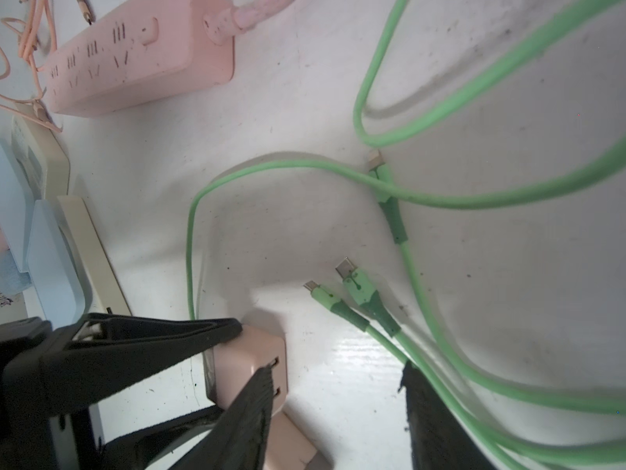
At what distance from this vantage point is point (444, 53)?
9.5 centimetres

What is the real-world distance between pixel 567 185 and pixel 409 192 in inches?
2.01

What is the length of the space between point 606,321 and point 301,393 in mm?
145

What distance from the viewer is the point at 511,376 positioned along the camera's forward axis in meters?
0.10

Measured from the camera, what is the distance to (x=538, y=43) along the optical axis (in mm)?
79

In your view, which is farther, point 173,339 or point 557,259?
point 173,339

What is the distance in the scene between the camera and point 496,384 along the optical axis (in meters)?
0.10

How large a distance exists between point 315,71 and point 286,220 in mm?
71

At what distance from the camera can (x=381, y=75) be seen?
109 mm

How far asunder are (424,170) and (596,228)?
0.06 metres

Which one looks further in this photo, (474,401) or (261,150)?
(261,150)

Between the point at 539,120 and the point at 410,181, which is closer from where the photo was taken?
the point at 539,120

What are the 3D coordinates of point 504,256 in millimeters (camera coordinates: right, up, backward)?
(71, -7, -92)

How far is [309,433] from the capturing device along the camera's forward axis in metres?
0.16

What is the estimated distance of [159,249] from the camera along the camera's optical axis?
0.24 m

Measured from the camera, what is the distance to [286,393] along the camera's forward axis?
6.47 inches

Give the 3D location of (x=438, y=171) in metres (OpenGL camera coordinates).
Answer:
(0.050, 0.024, -0.101)
